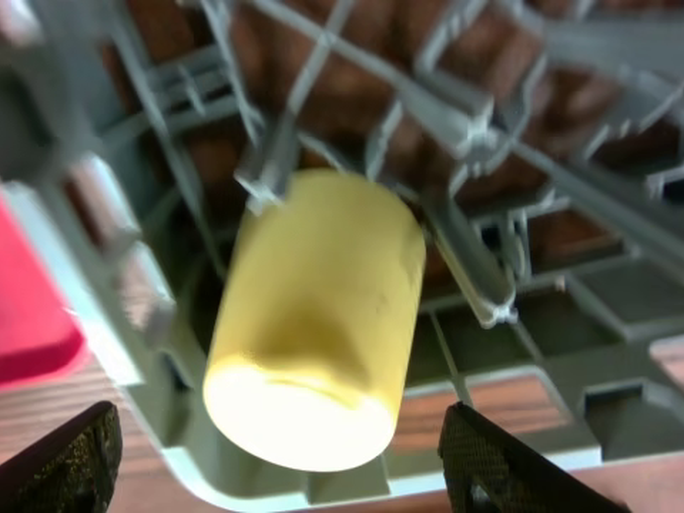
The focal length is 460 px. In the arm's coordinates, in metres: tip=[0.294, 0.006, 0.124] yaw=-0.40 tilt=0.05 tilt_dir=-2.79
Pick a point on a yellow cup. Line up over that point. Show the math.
Yellow cup: pixel (314, 321)
Where the gripper would land: (287, 299)
Error right in the picture: about 0.009 m
Error up in the picture: about -0.005 m
Picture right, in the arm's axes = (cos(yaw), sin(yaw)) = (cos(-0.40), sin(-0.40)) = (0.921, -0.389)
Picture up, in the arm's axes = (-sin(yaw), cos(yaw)) = (0.389, 0.921)
Move = error right * picture right + error up * picture up = 0.009 * (0.921, -0.389) + (-0.005) * (0.389, 0.921) = (0.006, -0.008) m
New position = tip + move = (0.294, 0.006) + (0.006, -0.008) = (0.300, -0.002) m
Distance to move = sqrt(0.006^2 + (-0.008)^2) = 0.010 m
Lined up before the move (within 0.02 m)? 0.010 < 0.02, so yes
